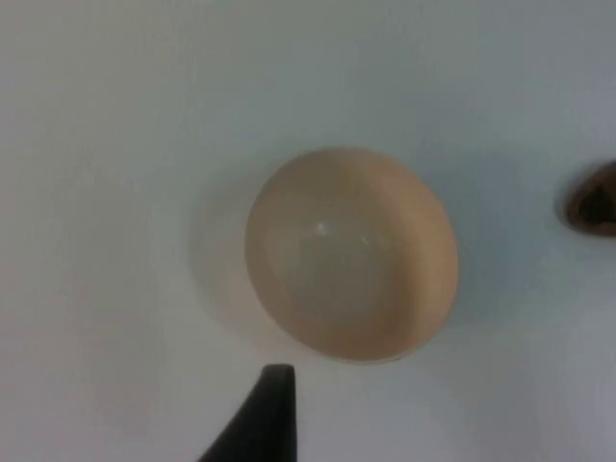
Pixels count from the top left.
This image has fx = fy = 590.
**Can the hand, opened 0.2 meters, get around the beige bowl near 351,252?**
yes

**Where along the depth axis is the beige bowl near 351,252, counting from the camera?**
~0.449 meters

